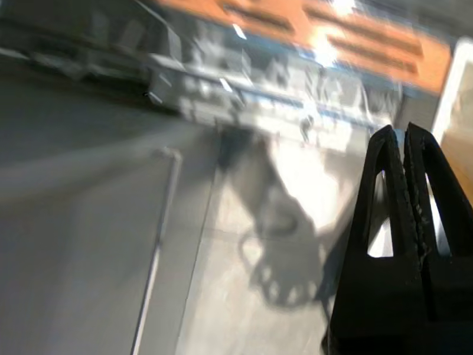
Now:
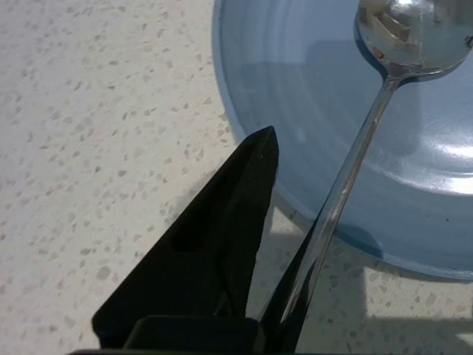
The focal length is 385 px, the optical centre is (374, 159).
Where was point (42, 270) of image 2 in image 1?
out of view
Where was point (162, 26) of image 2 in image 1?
out of view
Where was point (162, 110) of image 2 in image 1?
out of view
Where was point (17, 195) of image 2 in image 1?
out of view
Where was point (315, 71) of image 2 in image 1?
out of view
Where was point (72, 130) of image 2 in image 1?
out of view
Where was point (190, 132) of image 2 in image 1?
out of view
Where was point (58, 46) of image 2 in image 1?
out of view
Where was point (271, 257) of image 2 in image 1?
out of view
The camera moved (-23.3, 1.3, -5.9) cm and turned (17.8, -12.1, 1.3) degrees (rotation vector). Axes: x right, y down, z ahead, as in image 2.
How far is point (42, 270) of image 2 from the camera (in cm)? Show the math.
Match in image 1: out of view, so can't triangulate
Depth by eye: about 14.6 cm
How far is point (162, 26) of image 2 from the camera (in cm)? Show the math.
Match in image 1: out of view, so can't triangulate
Depth by eye: about 17.8 cm
